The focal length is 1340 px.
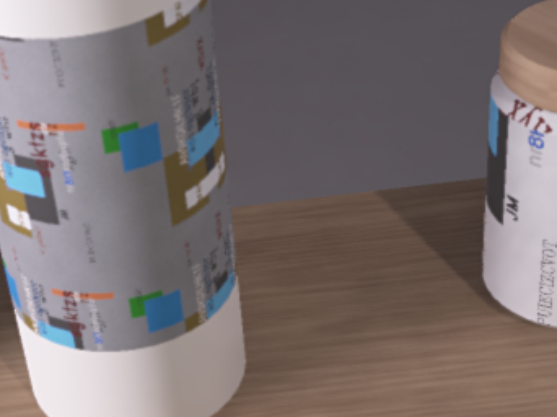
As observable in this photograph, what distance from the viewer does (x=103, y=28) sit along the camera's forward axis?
1.164 ft

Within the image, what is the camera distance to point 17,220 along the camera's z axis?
0.398 meters

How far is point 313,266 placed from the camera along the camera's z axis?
0.512 metres

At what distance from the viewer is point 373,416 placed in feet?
1.458

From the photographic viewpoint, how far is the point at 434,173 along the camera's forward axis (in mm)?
1403

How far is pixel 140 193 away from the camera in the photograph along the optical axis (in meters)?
0.386
